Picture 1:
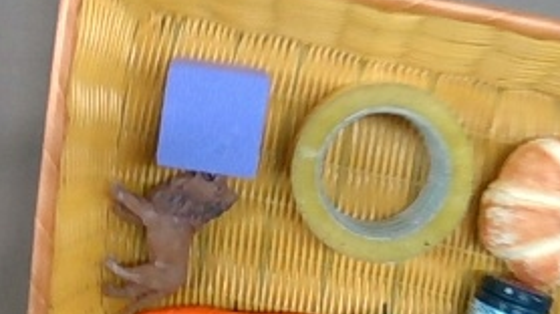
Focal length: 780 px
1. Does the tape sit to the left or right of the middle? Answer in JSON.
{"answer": "right"}
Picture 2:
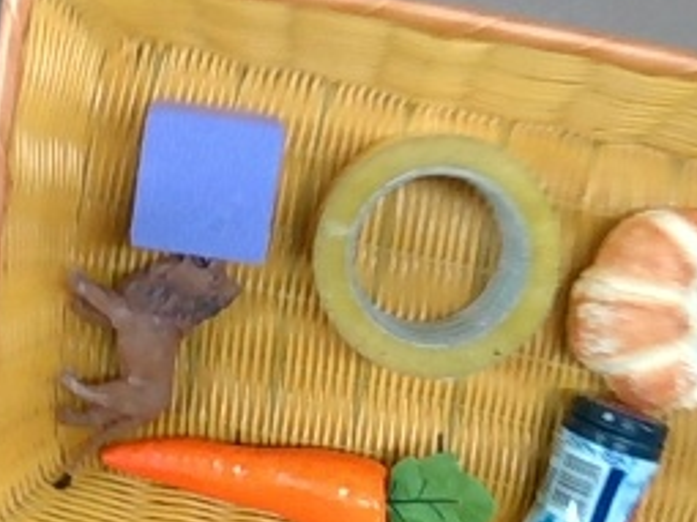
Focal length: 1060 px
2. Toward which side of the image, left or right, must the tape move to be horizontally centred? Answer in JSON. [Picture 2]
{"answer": "left"}
